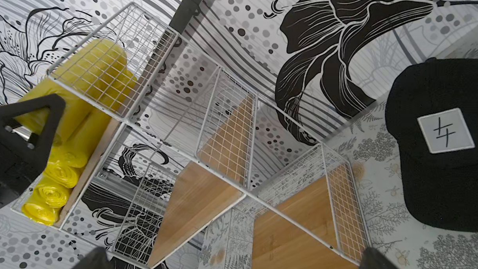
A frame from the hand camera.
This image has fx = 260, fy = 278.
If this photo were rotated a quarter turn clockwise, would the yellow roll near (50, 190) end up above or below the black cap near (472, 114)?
Above.
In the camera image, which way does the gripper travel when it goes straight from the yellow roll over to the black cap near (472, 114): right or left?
Right.
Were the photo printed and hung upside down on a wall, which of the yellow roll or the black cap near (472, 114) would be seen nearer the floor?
The black cap.
